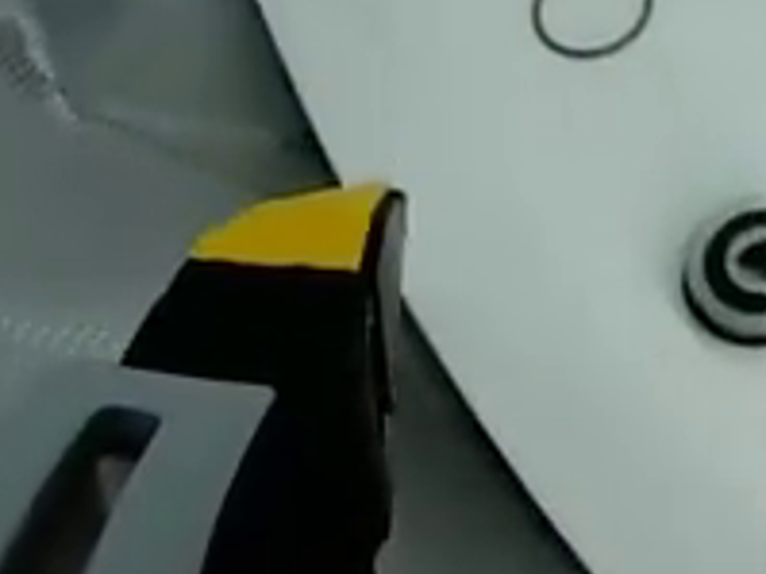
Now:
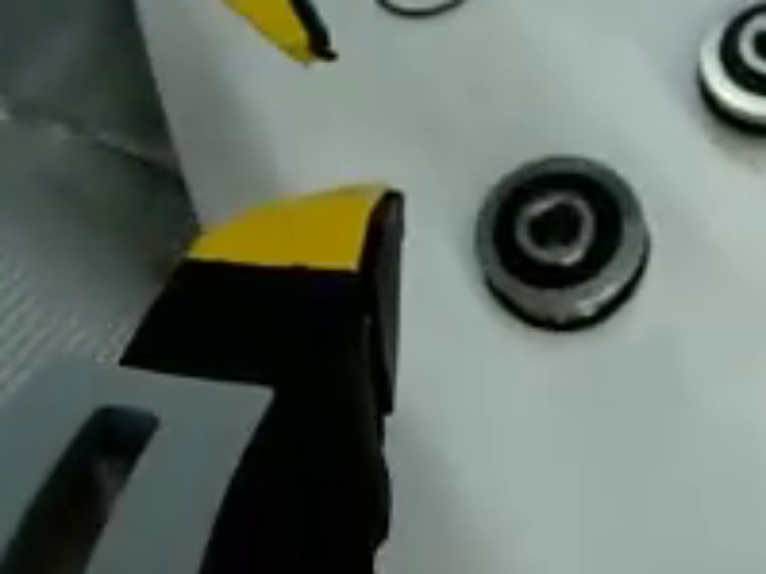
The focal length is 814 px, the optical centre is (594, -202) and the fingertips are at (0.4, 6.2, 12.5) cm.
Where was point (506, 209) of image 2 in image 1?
[715, 243]
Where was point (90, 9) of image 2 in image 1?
[223, 43]
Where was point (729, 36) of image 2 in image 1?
out of view
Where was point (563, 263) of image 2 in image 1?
out of view
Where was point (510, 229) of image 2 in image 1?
[719, 260]
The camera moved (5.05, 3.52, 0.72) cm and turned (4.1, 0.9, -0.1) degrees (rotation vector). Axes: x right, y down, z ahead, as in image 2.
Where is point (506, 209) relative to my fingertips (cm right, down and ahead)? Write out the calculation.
Same point in image 1: (715, 243)
Lens distortion: too large to triangulate
Estimated depth ≈ 17.9 cm
Right of the camera ≈ -2.1 cm
Down from the camera ≈ 10.0 cm
Offset = (right, down, depth) − fingertips = (-2.1, 10.0, 17.9) − (0.4, 6.2, 12.5) = (-2.5, 3.8, 5.4) cm
Between the fingers? no
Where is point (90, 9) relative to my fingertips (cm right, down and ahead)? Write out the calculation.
Same point in image 1: (223, 43)
Lens distortion: too large to triangulate
Estimated depth ≈ 28.0 cm
Right of the camera ≈ -20.7 cm
Down from the camera ≈ 8.7 cm
Offset = (right, down, depth) − fingertips = (-20.7, 8.7, 28.0) − (0.4, 6.2, 12.5) = (-21.1, 2.5, 15.5) cm
Between the fingers? no
